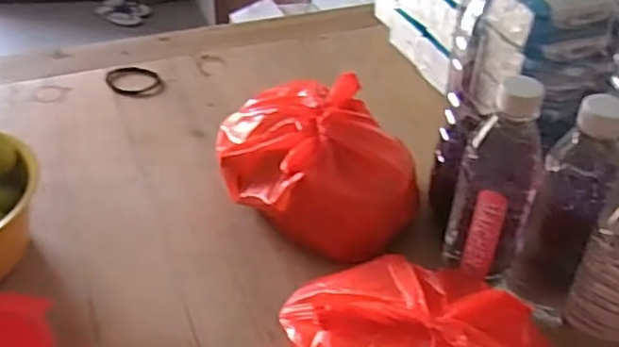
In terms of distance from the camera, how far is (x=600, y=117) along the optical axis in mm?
460

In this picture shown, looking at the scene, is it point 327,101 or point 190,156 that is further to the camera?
point 190,156

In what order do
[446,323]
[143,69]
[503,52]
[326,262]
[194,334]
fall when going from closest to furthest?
[446,323] < [194,334] < [326,262] < [503,52] < [143,69]

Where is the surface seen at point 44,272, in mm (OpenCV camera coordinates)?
(-252, 95, 626)

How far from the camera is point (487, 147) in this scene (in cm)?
52.4

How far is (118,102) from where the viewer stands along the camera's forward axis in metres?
0.85

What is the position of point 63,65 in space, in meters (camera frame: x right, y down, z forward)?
(-0.349, -0.153, 0.933)

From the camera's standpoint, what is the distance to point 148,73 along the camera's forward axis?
90.3 cm

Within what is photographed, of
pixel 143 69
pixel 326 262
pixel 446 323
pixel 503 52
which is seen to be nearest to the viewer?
pixel 446 323

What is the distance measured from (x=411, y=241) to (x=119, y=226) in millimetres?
306

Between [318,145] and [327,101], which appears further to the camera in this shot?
[327,101]

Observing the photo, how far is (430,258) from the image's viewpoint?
0.68 m

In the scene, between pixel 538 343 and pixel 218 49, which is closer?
pixel 538 343

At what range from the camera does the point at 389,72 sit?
0.94m

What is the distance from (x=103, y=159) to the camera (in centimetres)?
75.9

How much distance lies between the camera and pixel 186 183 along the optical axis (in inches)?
28.78

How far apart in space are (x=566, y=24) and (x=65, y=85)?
0.63 metres

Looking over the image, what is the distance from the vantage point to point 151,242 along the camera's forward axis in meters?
0.66

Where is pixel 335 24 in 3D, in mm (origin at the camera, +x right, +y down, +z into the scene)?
(41, -239, 1050)

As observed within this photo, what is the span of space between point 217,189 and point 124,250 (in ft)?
0.41

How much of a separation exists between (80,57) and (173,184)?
12.53 inches

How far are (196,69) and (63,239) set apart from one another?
34.7 cm

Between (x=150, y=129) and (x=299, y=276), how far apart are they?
30.0 cm
